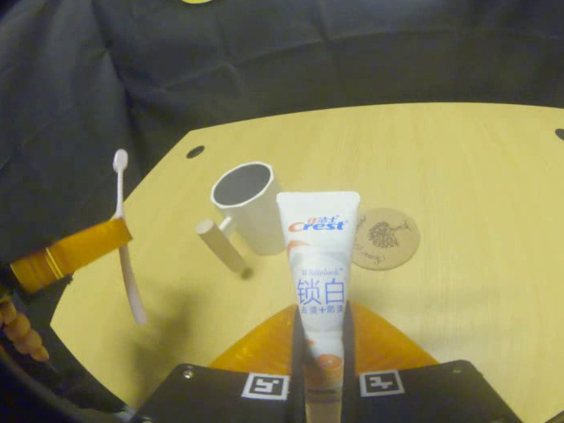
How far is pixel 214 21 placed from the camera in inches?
20.77

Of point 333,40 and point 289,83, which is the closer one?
point 333,40

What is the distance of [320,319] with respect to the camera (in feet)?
0.409

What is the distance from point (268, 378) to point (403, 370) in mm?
46

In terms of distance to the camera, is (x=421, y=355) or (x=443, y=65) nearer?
(x=421, y=355)

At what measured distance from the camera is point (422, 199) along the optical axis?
0.963ft

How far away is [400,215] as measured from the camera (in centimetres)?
28.6

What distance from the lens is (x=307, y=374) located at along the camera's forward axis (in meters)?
0.118

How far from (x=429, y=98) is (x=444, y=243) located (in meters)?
0.444

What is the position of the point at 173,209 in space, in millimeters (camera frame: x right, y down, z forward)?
(-204, -2, 454)

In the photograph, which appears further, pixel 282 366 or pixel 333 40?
pixel 333 40

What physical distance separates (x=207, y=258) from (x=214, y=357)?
151mm

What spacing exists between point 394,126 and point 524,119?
291 millimetres

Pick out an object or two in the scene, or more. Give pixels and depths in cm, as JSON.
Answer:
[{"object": "white toothpaste", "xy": [320, 253], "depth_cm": 12.0}, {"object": "toothbrush", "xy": [123, 250], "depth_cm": 17.9}, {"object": "worktop", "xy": [514, 253], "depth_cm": 19.0}, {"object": "cup", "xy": [249, 206], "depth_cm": 24.7}, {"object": "coaster", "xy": [387, 238], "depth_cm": 27.0}]

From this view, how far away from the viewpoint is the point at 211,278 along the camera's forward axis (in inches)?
12.36

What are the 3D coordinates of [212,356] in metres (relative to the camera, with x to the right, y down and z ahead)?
(-0.081, 0.176, 0.233)

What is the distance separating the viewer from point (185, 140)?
710mm

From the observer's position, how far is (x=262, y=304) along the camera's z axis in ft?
0.868
